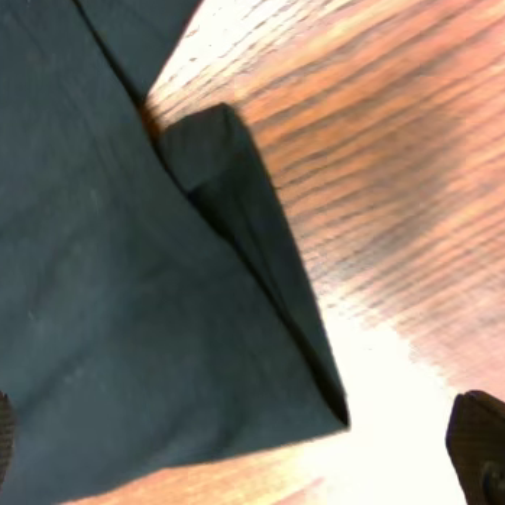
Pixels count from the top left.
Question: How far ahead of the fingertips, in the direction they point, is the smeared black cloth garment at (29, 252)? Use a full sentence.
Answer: In the gripper's forward direction, the gap from the tips to the smeared black cloth garment at (29, 252) measures 0.097 metres.

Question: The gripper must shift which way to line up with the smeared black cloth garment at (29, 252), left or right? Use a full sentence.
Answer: The smeared black cloth garment at (29, 252) lies to the gripper's left.

